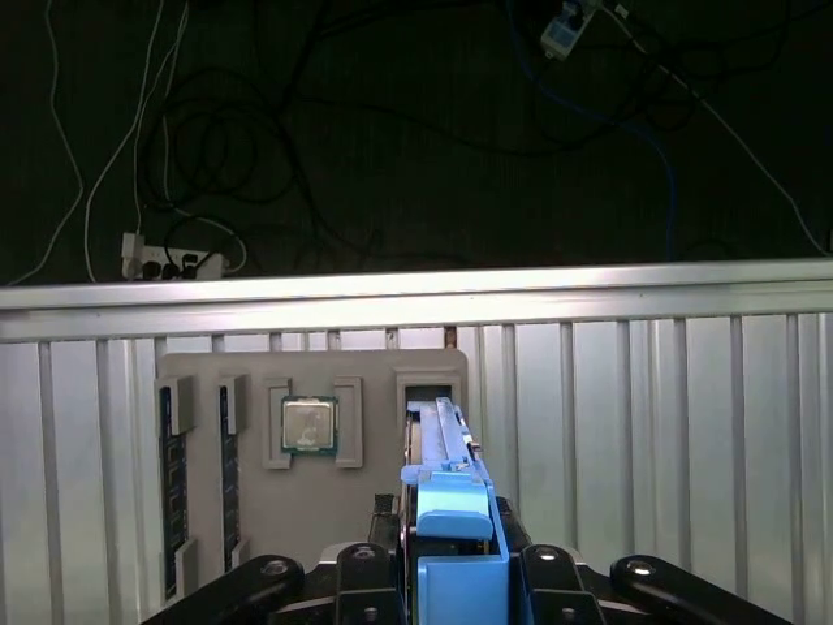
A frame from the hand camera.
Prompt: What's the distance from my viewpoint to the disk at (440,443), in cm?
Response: 17.6

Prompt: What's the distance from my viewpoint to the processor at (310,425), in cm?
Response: 33.3

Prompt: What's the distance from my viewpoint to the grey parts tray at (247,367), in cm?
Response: 34.2

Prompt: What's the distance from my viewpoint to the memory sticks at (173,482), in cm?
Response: 33.1

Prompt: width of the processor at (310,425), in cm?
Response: 3.6

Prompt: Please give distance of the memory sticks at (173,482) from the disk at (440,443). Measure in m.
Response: 0.235

